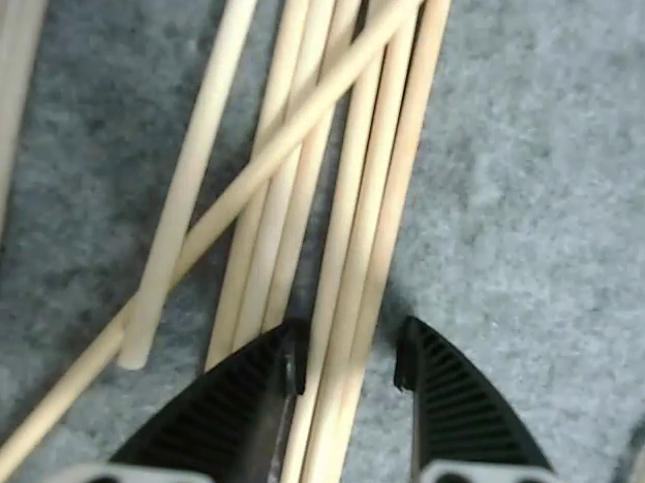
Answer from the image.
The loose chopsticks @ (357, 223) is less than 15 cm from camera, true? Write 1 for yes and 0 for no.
1
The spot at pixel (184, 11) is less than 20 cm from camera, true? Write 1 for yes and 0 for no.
1
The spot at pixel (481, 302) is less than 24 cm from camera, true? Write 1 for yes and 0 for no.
1
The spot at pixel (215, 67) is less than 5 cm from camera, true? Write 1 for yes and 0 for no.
0
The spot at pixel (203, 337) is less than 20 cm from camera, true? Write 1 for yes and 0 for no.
1
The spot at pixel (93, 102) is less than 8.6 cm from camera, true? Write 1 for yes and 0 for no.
0
